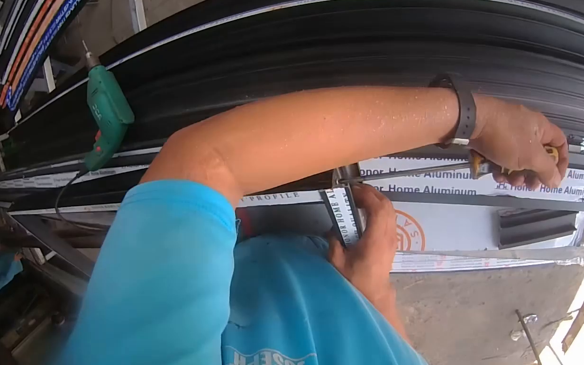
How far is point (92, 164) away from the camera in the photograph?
21.82 inches

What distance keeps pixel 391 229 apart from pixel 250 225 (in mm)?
369

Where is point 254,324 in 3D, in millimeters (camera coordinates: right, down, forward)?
(-32, 126, 237)

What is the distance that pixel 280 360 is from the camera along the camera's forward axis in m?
0.185

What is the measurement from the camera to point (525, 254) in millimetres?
448

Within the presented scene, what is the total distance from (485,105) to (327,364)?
24.8 centimetres

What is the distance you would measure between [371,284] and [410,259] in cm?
110.7

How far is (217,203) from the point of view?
0.190 meters

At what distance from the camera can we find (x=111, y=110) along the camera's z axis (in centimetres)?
48.9

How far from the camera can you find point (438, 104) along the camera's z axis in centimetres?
20.1

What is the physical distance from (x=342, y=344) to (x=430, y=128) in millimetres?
199

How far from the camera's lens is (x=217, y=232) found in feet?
0.595

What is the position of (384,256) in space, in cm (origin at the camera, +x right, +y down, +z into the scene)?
(11.7, 9.0, 34.3)

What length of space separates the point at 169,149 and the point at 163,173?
25 mm

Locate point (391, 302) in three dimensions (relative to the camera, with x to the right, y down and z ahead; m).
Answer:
(0.150, 0.174, 0.387)

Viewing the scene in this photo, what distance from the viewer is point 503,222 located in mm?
412

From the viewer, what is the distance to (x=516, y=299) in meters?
1.213
